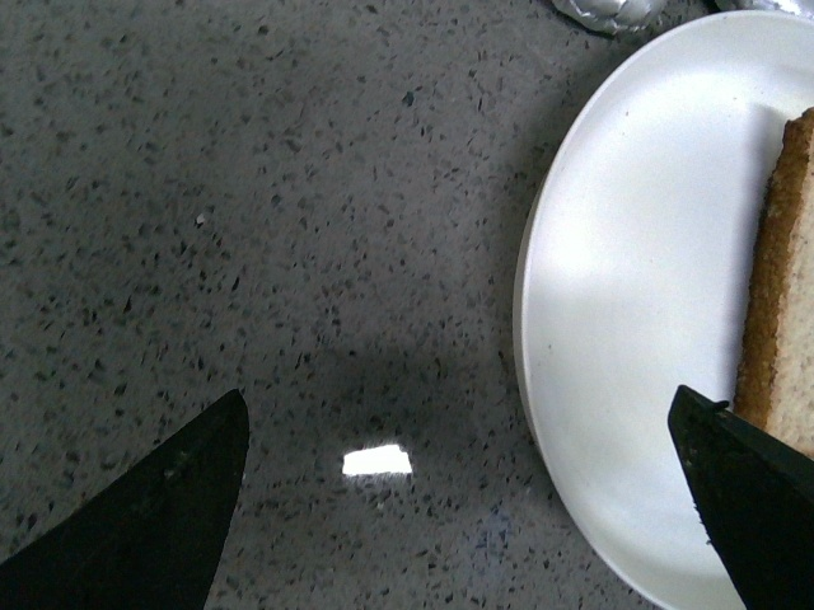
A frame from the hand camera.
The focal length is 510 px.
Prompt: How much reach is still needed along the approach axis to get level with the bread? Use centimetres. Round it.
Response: 5

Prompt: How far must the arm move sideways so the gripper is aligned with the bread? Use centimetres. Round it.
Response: right: 10

